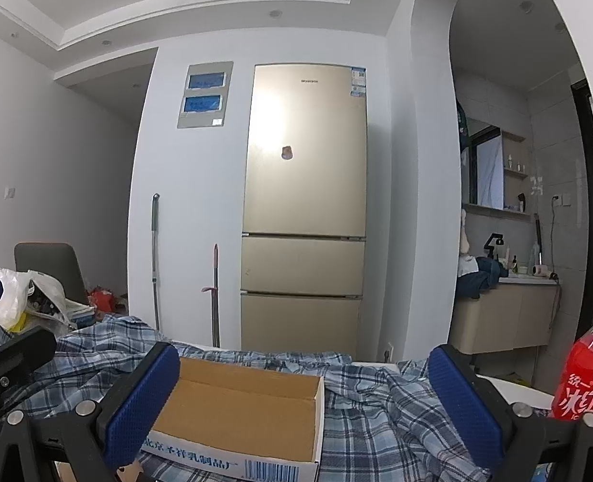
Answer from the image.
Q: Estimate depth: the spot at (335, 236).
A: I'd say 121.7 cm.
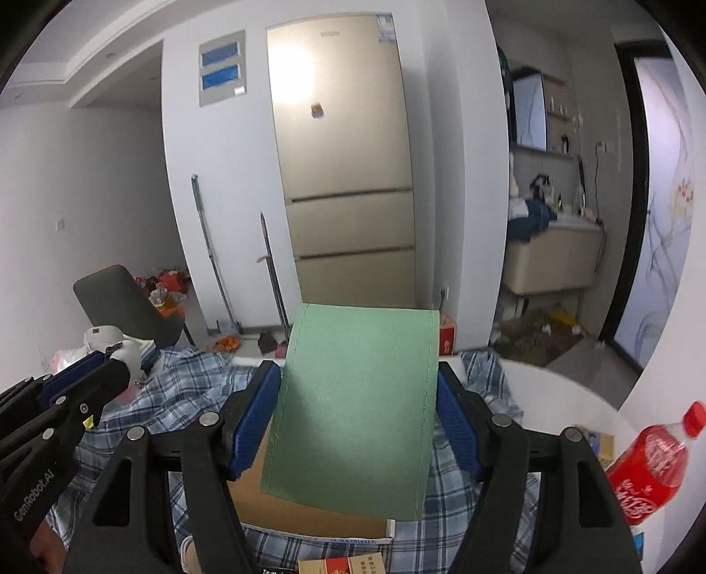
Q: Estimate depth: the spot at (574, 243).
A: I'd say 111.2 cm.
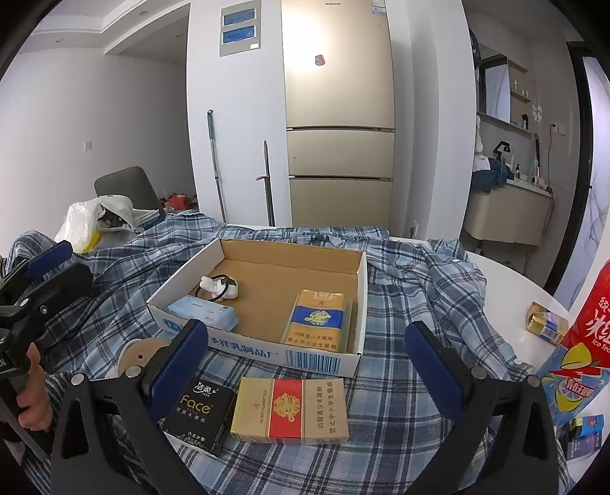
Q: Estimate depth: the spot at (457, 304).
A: I'd say 22.1 cm.
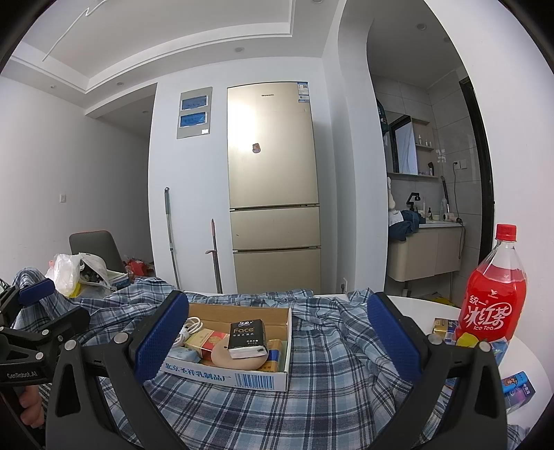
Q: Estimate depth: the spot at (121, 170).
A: I'd say 261.8 cm.
